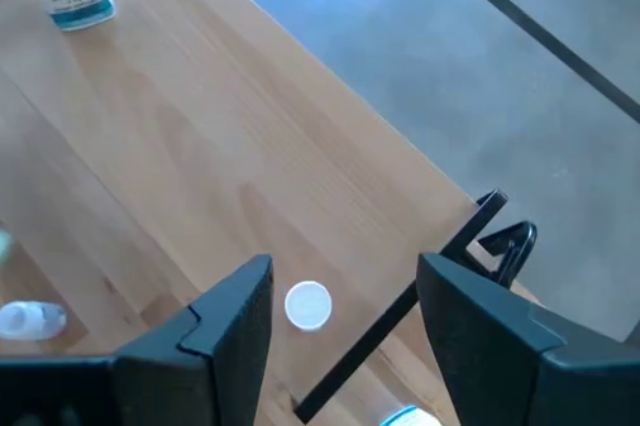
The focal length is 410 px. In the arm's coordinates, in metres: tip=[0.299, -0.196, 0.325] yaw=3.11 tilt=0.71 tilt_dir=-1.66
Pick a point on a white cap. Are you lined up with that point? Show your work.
White cap: pixel (309, 304)
Going straight down, the gripper lands at: (320, 307)
Offset right in the image ≈ -0.006 m
Offset up in the image ≈ 0.003 m
Image right, in the arm's axes = (cos(yaw), sin(yaw)) = (cos(3.11), sin(3.11)) = (-1.000, 0.032)
Image up, in the arm's axes = (-sin(yaw), cos(yaw)) = (-0.032, -1.000)
Move = offset right × image right + offset up × image up = -0.006 × (-1.000, 0.032) + 0.003 × (-0.032, -1.000) = (0.006, -0.003) m
Goal = tip + move = (0.299, -0.196) + (0.006, -0.003) = (0.305, -0.199) m
Distance to move = √(0.006² + (-0.003)²) = 0.007 m
Lined up (within 0.02 m)? 0.007 < 0.02, so yes
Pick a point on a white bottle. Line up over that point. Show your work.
White bottle: pixel (30, 320)
Going straight down, the gripper lands at: (320, 307)
Offset right in the image ≈ -0.243 m
Offset up in the image ≈ -0.001 m
Image right, in the arm's axes = (cos(yaw), sin(yaw)) = (cos(3.11), sin(3.11)) = (-1.000, 0.032)
Image up, in the arm's axes = (-sin(yaw), cos(yaw)) = (-0.032, -1.000)
Move = offset right × image right + offset up × image up = -0.243 × (-1.000, 0.032) + (-0.001) × (-0.032, -1.000) = (0.243, -0.007) m
Goal = tip + move = (0.299, -0.196) + (0.243, -0.007) = (0.542, -0.203) m
Distance to move = √(0.243² + (-0.007)²) = 0.243 m
Lined up before moving (within 0.02 m)? 0.243 ≥ 0.02, so no
